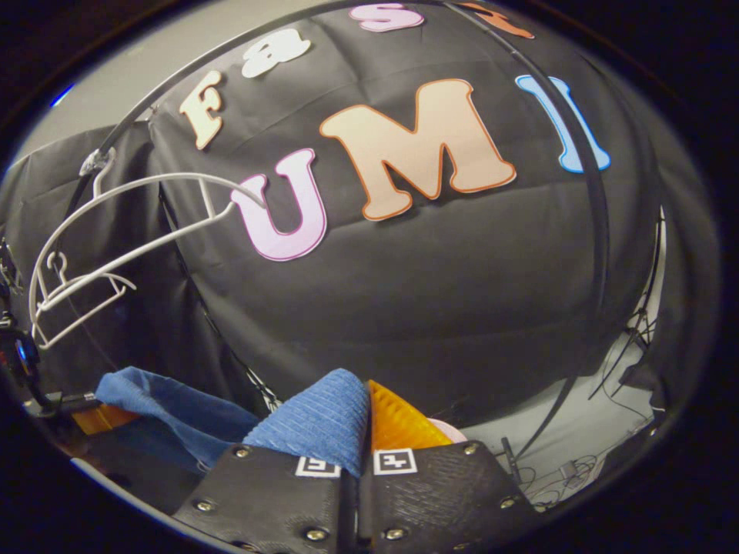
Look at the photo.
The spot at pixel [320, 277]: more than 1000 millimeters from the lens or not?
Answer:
Nope.
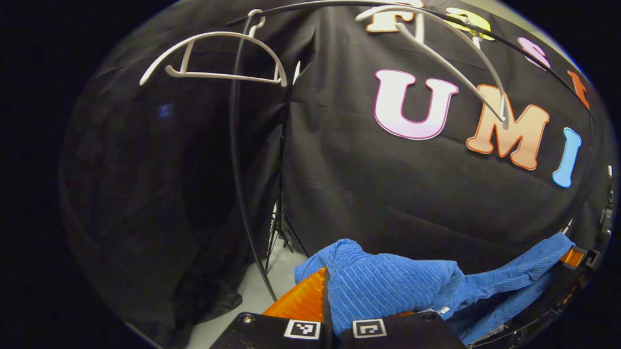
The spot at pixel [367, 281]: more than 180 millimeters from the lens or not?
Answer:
Nope.
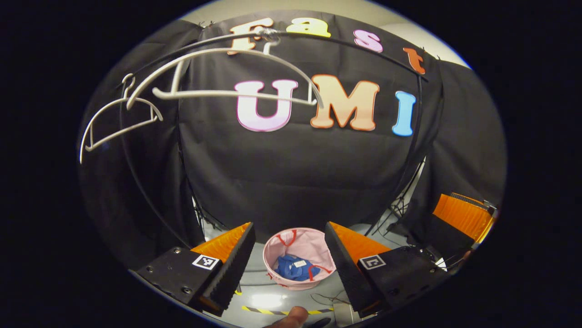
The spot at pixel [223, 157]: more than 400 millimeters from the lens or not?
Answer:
Yep.
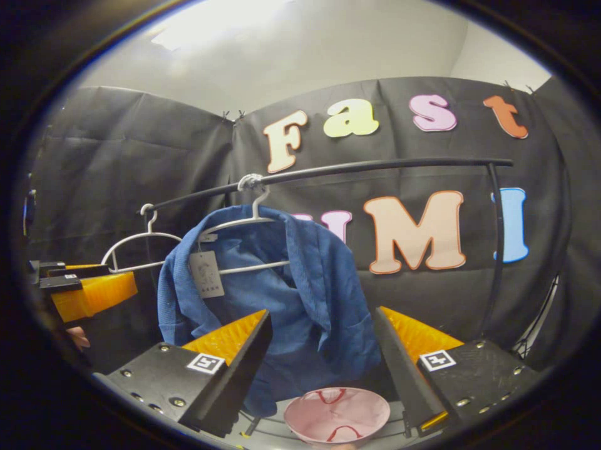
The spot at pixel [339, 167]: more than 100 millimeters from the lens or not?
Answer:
Yep.
